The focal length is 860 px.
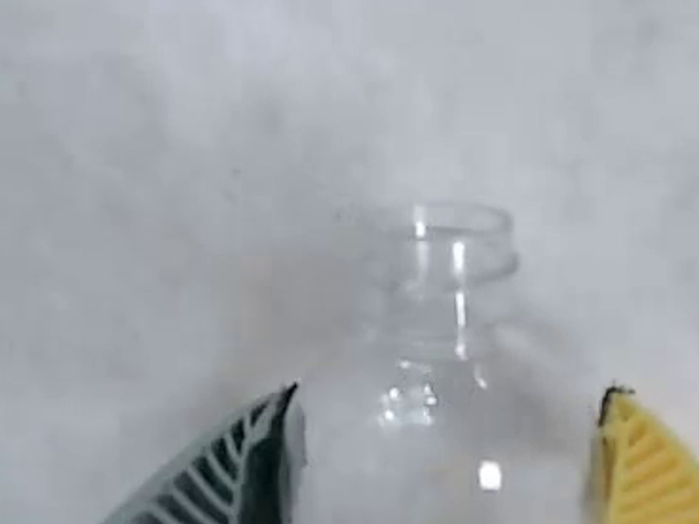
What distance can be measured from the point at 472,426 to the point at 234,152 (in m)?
0.056

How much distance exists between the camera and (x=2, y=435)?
5.86 inches

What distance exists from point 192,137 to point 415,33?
1.48 inches

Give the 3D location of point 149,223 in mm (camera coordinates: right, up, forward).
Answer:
(-32, 6, 139)

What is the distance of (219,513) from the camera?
0.100m

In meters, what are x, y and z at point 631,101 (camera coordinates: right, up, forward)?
(0.042, 0.024, 0.126)

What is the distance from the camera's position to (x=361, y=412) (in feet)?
0.422

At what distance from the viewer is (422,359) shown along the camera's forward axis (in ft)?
0.423

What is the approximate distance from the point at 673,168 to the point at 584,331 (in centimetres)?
2.8

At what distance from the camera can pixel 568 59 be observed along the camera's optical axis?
0.126m

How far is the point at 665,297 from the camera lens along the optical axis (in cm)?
13.0

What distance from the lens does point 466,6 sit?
0.415ft

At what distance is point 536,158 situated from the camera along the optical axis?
12.9cm

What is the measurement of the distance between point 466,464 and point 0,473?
0.081 meters

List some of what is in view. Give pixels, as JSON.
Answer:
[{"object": "uncapped clear bottle", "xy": [441, 278]}]
